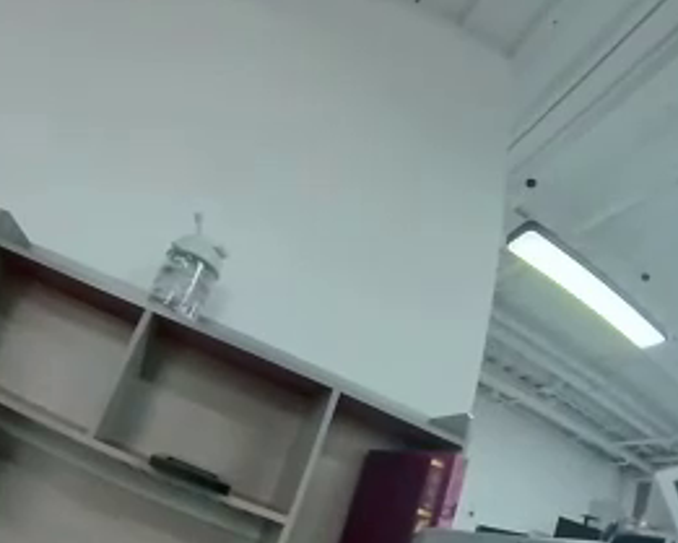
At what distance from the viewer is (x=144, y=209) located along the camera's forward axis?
71.6 centimetres

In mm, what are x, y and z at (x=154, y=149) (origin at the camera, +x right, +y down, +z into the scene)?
(-379, -275, 784)

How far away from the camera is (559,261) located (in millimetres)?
1792

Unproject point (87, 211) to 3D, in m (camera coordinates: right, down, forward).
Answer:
(-0.476, -0.136, 0.672)

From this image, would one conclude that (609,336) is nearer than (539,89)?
No

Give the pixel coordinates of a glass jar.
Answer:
[188, 261]

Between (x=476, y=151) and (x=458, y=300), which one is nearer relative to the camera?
(x=458, y=300)

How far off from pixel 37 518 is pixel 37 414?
21.6cm

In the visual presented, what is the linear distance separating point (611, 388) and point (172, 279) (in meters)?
3.801

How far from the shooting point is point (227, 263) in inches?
28.65

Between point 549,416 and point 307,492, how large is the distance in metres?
3.805

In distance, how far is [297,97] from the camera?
993mm

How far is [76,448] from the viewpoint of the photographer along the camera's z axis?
0.486 metres

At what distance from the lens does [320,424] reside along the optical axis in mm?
538

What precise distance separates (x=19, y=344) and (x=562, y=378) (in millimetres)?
3682

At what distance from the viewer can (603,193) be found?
76.86 inches

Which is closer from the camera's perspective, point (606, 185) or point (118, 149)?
point (118, 149)

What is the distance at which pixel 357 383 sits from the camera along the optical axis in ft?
2.357
